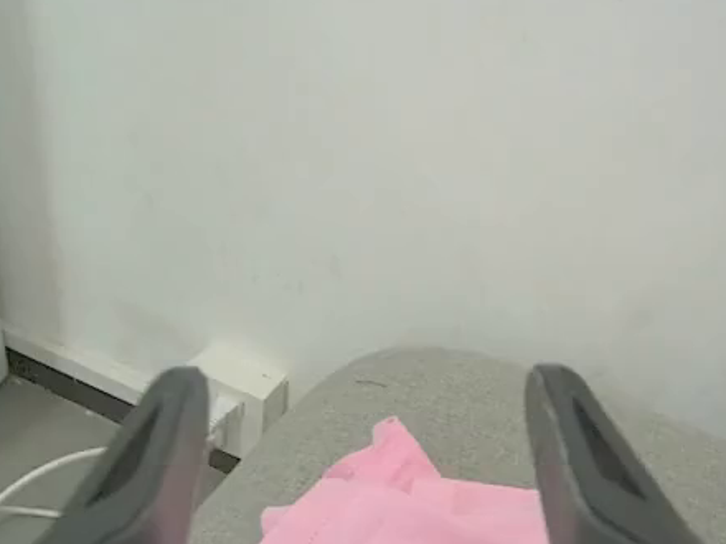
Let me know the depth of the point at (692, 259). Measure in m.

0.564m

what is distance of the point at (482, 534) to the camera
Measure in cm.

26.3cm

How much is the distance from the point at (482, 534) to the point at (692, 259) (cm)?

36.9cm

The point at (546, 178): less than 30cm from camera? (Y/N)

N

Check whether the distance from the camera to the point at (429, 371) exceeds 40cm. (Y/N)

Y

